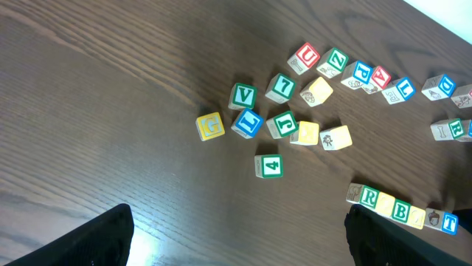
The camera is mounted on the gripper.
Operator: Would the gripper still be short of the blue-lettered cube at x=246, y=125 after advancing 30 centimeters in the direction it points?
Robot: no
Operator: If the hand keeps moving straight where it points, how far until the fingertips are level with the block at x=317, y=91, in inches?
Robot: 10.6 inches in the pointing direction.
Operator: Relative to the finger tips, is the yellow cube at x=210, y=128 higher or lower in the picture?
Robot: In the picture, the yellow cube at x=210, y=128 appears higher than the finger tips.
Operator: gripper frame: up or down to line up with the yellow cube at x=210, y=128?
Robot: The gripper should go down.
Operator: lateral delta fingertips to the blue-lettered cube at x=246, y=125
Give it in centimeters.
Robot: 1.2 centimeters to the right or so.
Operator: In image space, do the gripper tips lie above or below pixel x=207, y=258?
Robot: The gripper tips appear above pixel x=207, y=258 in the picture.
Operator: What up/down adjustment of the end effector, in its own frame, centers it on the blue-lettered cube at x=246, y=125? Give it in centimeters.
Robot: Go 6.0 centimeters down.
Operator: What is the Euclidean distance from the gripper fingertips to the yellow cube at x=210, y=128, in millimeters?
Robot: About 220 millimeters from the yellow cube at x=210, y=128.
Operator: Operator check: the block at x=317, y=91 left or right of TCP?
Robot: Should be right.
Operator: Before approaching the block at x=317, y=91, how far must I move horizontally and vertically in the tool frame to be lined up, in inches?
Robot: It's 4.6 inches to the right and 1.1 inches down.
